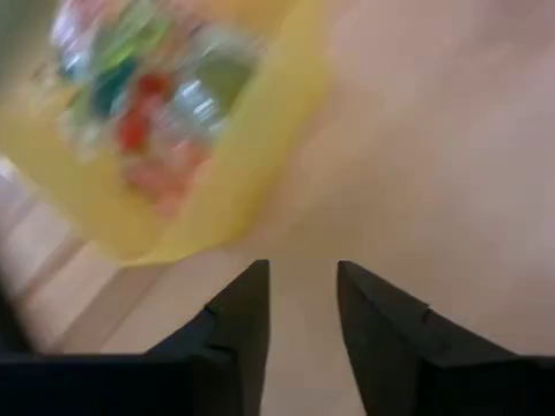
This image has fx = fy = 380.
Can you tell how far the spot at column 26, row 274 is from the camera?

234 millimetres

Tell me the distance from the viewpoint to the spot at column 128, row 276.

207 millimetres

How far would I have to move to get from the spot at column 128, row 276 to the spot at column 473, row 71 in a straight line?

198 millimetres

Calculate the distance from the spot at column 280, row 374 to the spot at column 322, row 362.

21 millimetres

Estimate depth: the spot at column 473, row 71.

162 millimetres

